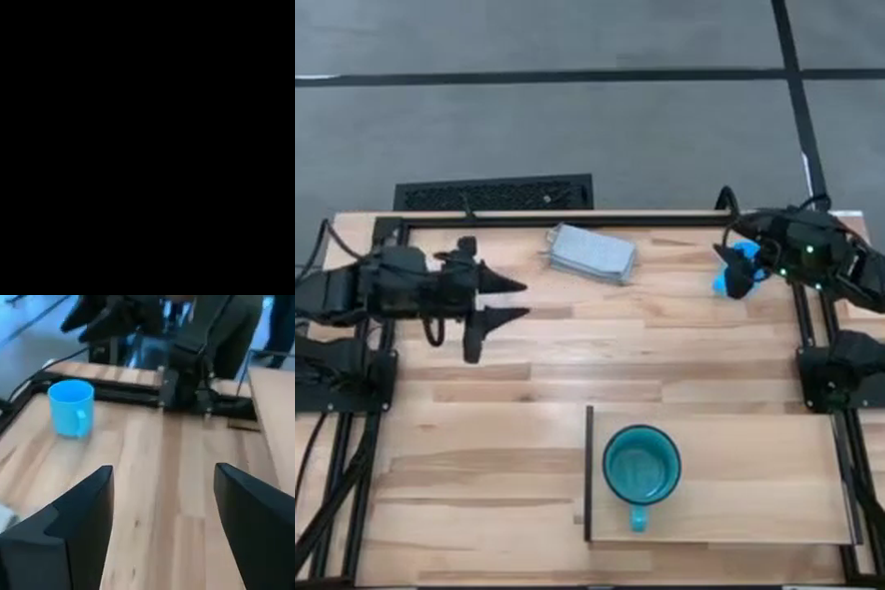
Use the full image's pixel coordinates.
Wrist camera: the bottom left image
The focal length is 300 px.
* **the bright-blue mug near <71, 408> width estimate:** 8cm
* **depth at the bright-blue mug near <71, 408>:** 55cm
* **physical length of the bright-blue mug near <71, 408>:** 12cm
